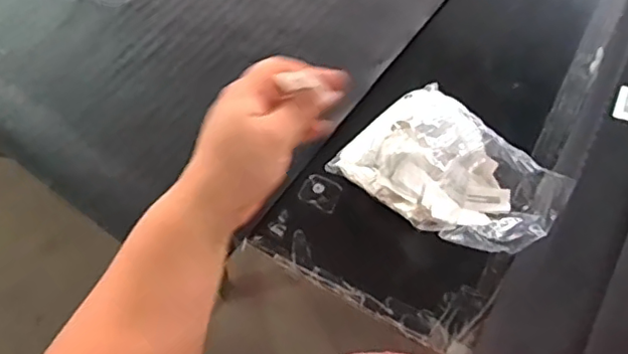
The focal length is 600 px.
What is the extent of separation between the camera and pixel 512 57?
0.762 m

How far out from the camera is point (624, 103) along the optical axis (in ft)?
2.374

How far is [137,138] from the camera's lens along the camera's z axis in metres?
0.674

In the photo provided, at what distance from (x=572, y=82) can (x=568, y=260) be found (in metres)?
0.249

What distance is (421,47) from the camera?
0.753m

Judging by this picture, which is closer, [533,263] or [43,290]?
[533,263]

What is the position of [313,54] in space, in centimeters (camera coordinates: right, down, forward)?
(-0.1, -15.1, 74.0)

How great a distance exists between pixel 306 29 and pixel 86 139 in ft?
0.981

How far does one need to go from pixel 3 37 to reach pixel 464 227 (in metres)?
0.600

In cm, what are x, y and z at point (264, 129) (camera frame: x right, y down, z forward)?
(-3.3, -3.2, 40.3)

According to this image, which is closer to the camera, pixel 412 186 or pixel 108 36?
pixel 412 186

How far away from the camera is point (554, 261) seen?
0.651 metres

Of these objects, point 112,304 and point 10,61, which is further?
point 10,61

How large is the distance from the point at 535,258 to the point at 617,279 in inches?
3.23

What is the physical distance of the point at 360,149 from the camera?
66.0 centimetres

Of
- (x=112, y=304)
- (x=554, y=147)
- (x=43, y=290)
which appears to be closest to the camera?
(x=112, y=304)

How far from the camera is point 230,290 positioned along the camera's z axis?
137.0cm

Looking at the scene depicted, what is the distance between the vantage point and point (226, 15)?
2.487 feet

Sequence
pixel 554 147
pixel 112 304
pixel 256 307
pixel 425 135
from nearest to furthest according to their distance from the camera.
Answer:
1. pixel 112 304
2. pixel 425 135
3. pixel 554 147
4. pixel 256 307

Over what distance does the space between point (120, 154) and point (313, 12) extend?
0.309 m

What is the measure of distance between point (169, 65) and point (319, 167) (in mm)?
224

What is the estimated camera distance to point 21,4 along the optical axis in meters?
0.776

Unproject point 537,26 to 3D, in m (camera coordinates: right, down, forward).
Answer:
(0.294, -0.197, 0.788)
